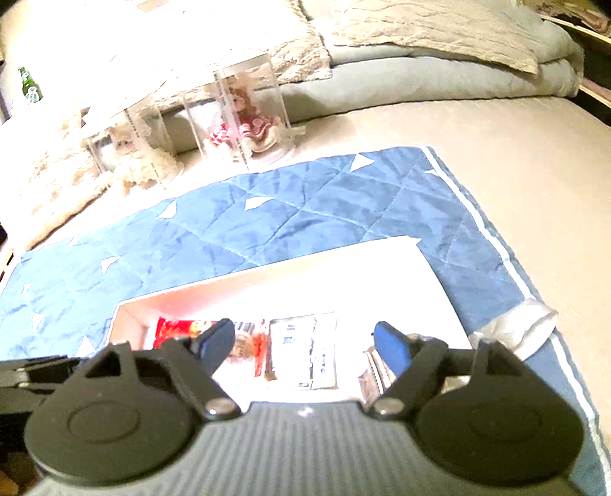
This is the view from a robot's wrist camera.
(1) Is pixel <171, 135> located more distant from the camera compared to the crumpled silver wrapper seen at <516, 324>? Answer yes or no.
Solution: Yes.
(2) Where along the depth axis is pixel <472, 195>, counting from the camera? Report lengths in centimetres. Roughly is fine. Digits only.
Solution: 37
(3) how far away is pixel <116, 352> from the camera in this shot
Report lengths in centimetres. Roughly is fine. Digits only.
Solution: 7
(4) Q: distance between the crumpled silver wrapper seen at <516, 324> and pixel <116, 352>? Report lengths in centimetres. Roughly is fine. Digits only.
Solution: 29
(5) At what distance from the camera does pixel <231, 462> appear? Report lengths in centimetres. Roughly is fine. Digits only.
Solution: 4
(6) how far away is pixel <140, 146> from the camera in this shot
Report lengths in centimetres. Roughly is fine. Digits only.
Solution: 49
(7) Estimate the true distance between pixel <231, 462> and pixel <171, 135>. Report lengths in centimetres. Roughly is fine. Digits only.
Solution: 77
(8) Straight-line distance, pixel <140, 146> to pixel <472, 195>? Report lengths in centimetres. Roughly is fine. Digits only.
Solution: 63
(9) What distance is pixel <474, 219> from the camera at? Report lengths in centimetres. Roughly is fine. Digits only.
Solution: 32
